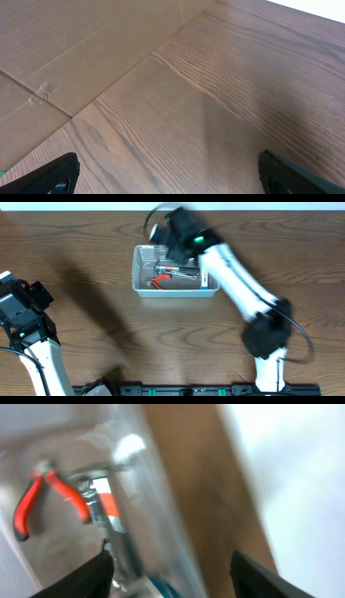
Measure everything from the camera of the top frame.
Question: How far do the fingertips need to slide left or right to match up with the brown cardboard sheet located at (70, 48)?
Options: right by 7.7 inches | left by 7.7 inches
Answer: left by 7.7 inches

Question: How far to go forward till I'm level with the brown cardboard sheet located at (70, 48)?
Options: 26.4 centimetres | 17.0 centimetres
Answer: 26.4 centimetres

